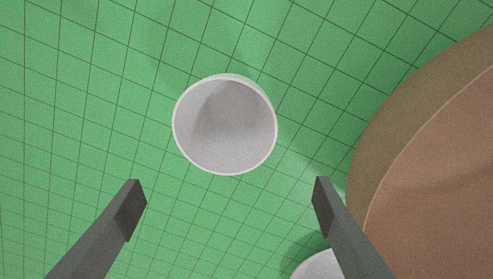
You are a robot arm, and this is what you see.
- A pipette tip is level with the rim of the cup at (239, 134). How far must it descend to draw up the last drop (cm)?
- About 6.1 centimeters.
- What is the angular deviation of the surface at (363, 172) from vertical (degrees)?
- About 6 deg.
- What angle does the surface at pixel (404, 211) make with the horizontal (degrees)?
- About 34 deg.
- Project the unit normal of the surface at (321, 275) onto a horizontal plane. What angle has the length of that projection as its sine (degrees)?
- About 0 deg.
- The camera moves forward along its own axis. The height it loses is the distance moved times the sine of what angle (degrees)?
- About 66 deg.
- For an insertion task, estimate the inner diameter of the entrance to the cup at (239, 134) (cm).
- About 7.0 centimeters.
